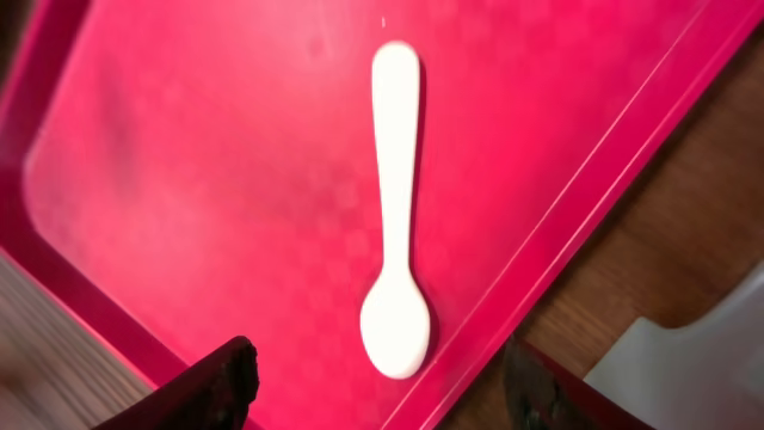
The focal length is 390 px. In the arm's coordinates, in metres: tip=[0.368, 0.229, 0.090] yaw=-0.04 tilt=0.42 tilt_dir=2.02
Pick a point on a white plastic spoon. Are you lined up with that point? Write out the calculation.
White plastic spoon: at (396, 227)
Where the gripper would land: (419, 274)
Offset right in the picture ≈ -0.010 m
Offset up in the picture ≈ 0.023 m
Picture right, in the arm's axes = (cos(yaw), sin(yaw)) = (cos(-0.04), sin(-0.04)) = (0.999, -0.040)
Picture up, in the arm's axes = (-sin(yaw), cos(yaw)) = (0.040, 0.999)
Move = offset right * picture right + offset up * picture up = -0.010 * (0.999, -0.040) + 0.023 * (0.040, 0.999) = (-0.009, 0.023) m
New position = tip + move = (0.368, 0.229) + (-0.009, 0.023) = (0.359, 0.252) m
Length of the move = sqrt((-0.009)^2 + 0.023^2) = 0.025 m
Lined up (within 0.02 m)? 0.025 >= 0.02, so no
